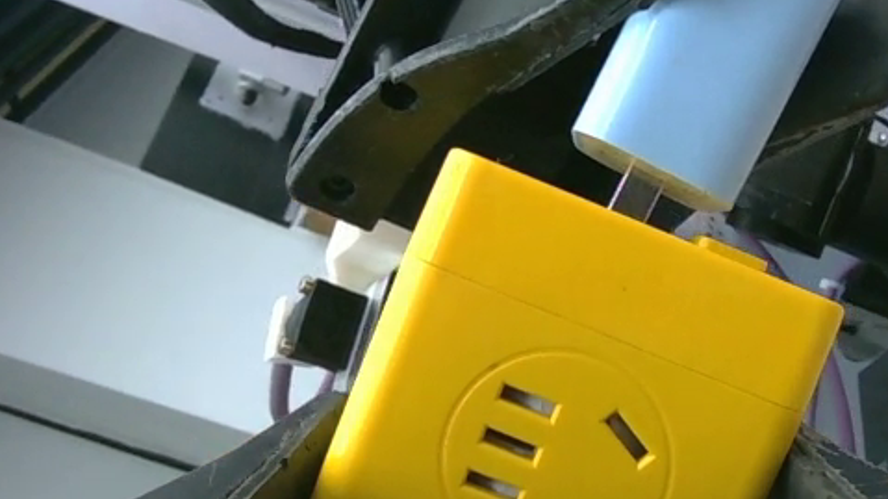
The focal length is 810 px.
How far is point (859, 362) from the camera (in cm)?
49.4
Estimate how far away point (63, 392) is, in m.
2.57
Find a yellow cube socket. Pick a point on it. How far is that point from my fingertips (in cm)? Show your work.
Where the fingertips would meet: at (545, 415), depth ≈ 14.8 cm
Yellow cube socket: at (592, 364), depth ≈ 10.5 cm
Forward = object depth - fingertip depth = 10.5 - 14.8 = -4.3 cm
Right of the fingertips ≈ 0.7 cm
Down from the fingertips ≈ -1.4 cm
Straight-line distance = sqrt(forward^2 + right^2 + down^2) = sqrt((-4.3)^2 + 0.7^2 + (-1.4)^2) = 4.6 cm
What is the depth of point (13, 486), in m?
2.53
